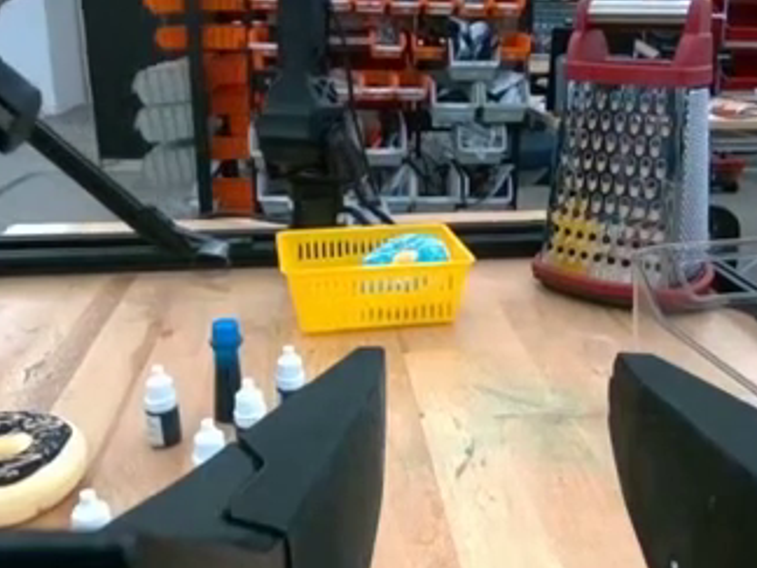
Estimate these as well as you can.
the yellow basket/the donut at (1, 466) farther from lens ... The yellow basket.
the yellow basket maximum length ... 14.2 cm.
